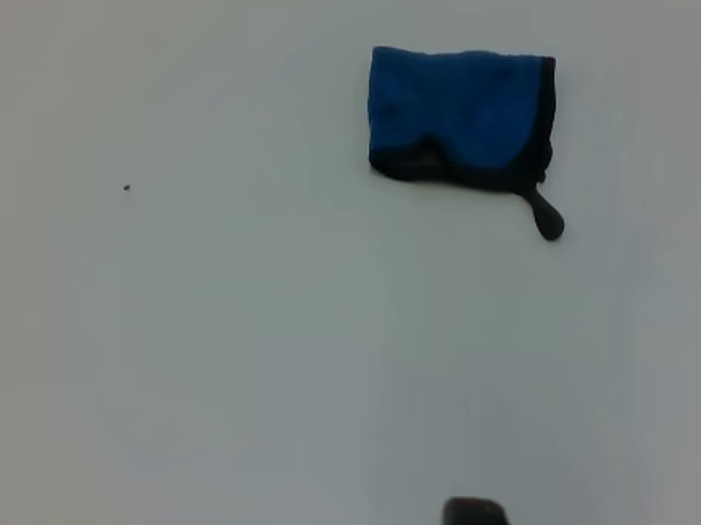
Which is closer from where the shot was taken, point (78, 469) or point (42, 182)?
point (78, 469)

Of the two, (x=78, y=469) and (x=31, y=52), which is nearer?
(x=78, y=469)

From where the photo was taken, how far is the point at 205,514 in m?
0.483

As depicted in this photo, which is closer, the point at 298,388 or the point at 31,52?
the point at 298,388

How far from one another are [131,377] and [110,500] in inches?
2.70

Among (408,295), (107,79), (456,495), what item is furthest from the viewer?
(107,79)

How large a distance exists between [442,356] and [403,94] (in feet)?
0.583

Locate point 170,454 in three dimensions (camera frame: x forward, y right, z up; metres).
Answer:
(0.501, -0.093, -0.099)

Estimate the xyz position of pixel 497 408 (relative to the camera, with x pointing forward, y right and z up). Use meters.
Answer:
(0.515, 0.077, -0.077)

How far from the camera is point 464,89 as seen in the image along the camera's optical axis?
618 millimetres

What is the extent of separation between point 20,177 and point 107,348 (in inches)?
5.38

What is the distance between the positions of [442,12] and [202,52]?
16.6 cm

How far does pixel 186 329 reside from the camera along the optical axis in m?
0.542

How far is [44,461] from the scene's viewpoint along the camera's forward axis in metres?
0.499

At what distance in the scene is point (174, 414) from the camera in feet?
1.683

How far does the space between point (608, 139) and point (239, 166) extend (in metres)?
0.230

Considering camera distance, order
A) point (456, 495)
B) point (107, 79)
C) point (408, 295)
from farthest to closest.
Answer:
point (107, 79) > point (408, 295) > point (456, 495)

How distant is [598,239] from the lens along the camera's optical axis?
57.5cm

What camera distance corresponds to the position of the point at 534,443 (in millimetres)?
504

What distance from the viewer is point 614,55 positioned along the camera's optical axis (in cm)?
65.8

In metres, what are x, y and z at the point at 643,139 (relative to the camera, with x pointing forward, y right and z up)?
(0.617, 0.182, 0.077)

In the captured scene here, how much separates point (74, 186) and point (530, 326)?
285 mm

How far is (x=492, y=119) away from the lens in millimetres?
607
